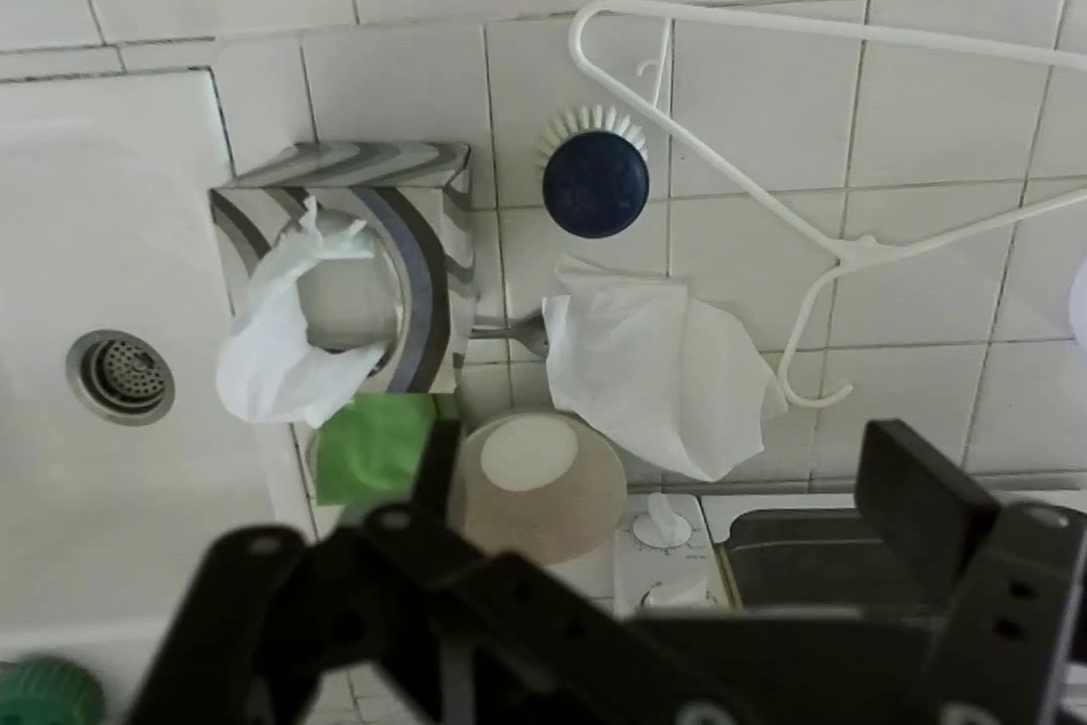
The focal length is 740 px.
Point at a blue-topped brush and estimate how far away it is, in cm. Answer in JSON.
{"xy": [595, 185], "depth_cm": 40.0}
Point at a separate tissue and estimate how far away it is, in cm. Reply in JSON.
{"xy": [656, 364], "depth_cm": 51.9}
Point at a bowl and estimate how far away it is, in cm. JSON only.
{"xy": [540, 503], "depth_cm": 55.4}
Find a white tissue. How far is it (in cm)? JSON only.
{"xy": [269, 341], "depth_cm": 30.6}
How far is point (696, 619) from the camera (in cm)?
9.8
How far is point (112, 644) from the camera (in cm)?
66.1
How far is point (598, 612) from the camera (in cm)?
8.8
